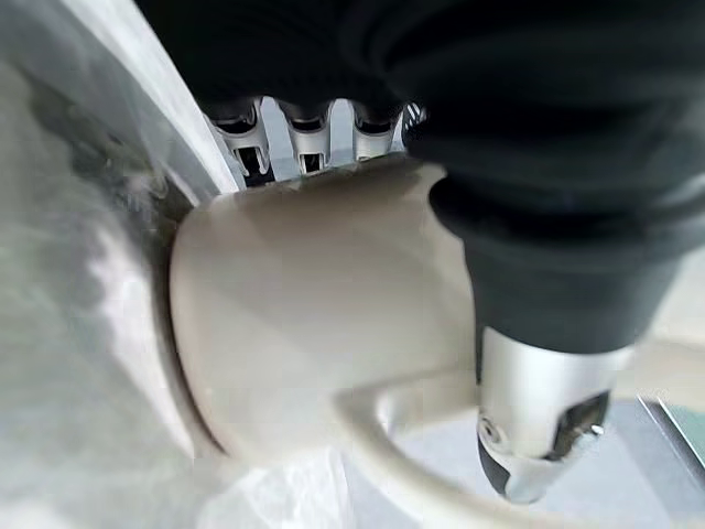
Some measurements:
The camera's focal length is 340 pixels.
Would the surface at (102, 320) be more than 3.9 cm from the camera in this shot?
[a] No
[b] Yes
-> b
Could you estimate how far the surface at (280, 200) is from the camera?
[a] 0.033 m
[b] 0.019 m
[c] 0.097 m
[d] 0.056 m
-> c
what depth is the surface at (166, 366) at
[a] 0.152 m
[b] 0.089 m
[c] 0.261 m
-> b
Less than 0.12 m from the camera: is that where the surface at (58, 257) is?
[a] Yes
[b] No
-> a
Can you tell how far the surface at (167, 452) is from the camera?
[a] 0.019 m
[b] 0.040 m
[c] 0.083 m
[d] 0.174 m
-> c
